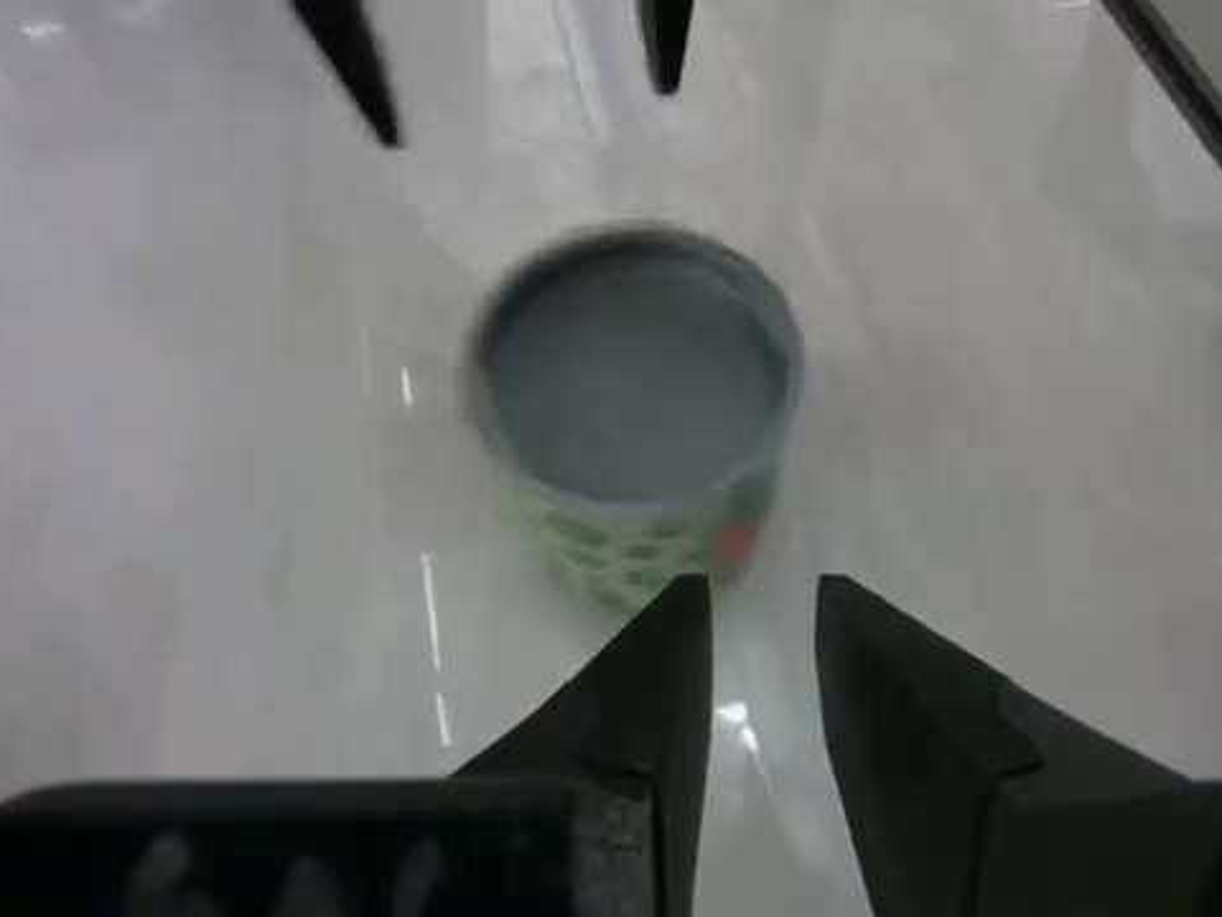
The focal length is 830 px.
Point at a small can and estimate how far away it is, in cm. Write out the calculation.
Position in the image: (635, 347)
Edges: (511, 477), (798, 333)
Size in pixels = √((798 - 511)² + (477 - 333)²) = 321 px
True size ≈ 5.9 cm
Depth = focal length · true size / size in pixels = 830 · 5.9 / 321 = 15.3 cm
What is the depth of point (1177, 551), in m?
0.197
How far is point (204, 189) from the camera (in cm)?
24.9
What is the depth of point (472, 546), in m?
0.197
